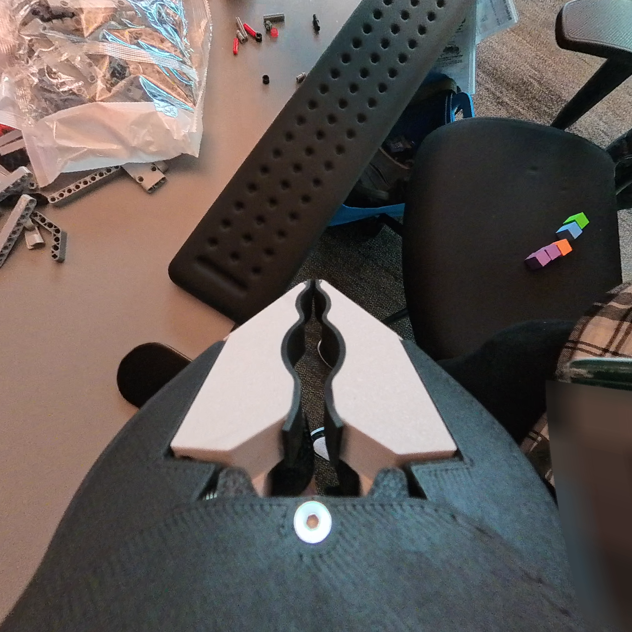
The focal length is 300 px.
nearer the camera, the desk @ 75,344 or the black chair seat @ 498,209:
the desk
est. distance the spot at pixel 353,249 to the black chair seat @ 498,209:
20.7 inches
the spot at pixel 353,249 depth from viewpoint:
41.9 inches
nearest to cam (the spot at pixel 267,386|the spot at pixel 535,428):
the spot at pixel 267,386
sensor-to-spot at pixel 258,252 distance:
11.1 inches
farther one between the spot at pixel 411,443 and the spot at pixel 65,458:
the spot at pixel 65,458
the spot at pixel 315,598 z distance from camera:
1.6 inches
